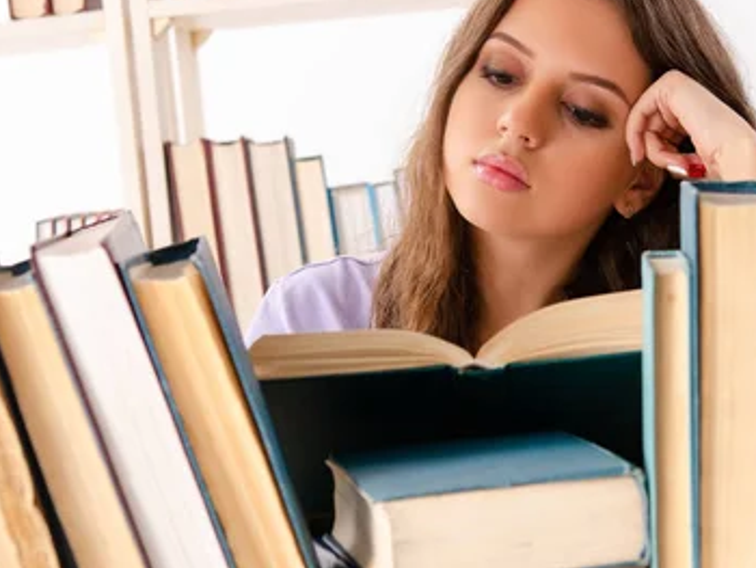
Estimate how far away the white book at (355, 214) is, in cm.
215.2
